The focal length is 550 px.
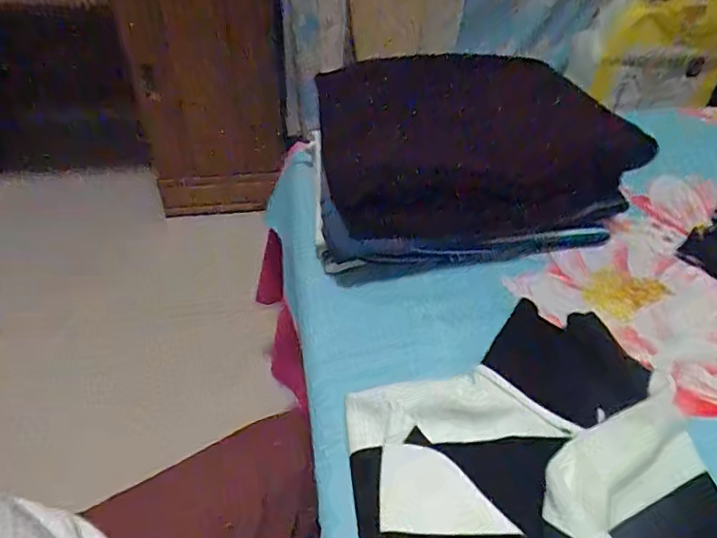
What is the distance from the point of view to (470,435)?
0.412m

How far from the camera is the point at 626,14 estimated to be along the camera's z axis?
1.182 meters

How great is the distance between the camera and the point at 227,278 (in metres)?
0.416

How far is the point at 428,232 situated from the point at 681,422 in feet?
0.848

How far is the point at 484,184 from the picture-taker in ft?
1.682

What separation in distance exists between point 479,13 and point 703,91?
0.523 m

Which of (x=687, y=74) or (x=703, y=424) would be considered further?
(x=687, y=74)

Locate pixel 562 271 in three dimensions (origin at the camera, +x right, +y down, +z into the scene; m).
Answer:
(0.195, 0.002, 0.526)

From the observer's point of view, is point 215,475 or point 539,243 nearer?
point 215,475

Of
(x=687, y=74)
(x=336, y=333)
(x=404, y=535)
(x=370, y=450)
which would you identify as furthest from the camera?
(x=687, y=74)

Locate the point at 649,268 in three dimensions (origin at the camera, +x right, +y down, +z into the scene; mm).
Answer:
(284, 0, 537)

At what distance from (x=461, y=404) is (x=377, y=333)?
10.0 centimetres

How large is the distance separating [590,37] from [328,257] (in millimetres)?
1026

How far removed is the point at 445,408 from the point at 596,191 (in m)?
0.259

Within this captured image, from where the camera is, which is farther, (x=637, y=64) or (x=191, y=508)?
(x=637, y=64)

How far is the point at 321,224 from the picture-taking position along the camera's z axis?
1.703 ft

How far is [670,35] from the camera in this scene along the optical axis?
1149 millimetres

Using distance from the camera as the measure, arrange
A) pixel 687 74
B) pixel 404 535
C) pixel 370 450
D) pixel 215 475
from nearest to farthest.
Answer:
pixel 404 535
pixel 370 450
pixel 215 475
pixel 687 74

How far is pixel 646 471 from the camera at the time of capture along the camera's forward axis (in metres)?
0.390

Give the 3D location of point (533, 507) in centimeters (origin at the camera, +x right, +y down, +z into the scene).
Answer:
(11.8, 16.0, 37.1)

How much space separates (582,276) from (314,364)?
268 mm

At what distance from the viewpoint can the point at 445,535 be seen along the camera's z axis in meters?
0.365

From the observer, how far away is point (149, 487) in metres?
0.437
